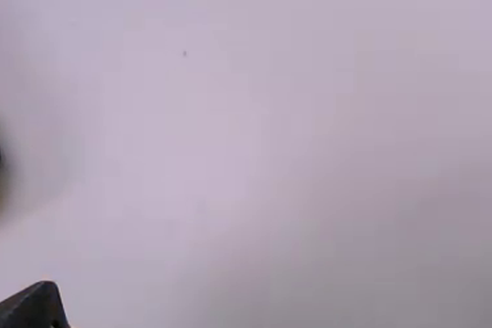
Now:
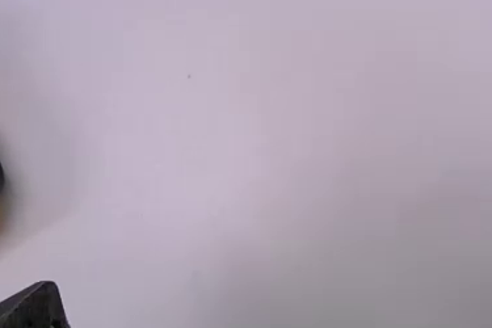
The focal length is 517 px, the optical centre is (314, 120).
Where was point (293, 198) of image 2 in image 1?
[288, 177]
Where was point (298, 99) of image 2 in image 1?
[294, 78]
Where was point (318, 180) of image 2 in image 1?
[313, 159]
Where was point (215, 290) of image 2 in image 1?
[211, 268]
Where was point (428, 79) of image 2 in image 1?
[424, 58]
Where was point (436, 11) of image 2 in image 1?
out of view
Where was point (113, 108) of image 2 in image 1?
[109, 87]
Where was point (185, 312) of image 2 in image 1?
[181, 290]
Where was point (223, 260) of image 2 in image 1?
[219, 238]
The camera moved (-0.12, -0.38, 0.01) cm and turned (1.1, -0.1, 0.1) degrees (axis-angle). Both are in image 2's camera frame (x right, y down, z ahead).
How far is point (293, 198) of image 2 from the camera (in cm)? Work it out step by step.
In image 1: (288, 177)
Lens distortion: small
Corrected for the turn = (288, 177) rotated by (-1.1, 0.1, -0.1) degrees = (289, 187)
Shift in y = 187 - 198 = -11 px
Pixels from centre = 187 - 120 = 67 px
Depth = (focal length × move down - pixels from centre × move ahead) / shift = (517 × (-0.38) - 67 × 0.01) / (-11) = (-196.46 - 0.67) / (-11) = -197.13 / (-11) = 17.9 cm
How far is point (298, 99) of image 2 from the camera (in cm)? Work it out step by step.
In image 1: (294, 78)
Lens distortion: small
Corrected for the turn = (294, 78) rotated by (-1.1, 0.1, -0.1) degrees = (295, 88)
Shift in y = 88 - 99 = -11 px
Pixels from centre = 88 - 120 = -32 px
Depth = (focal length × move down - pixels from centre × move ahead) / shift = (517 × (-0.38) - (-32) × 0.01) / (-11) = (-196.46 - (-0.32)) / (-11) = -196.14 / (-11) = 17.8 cm
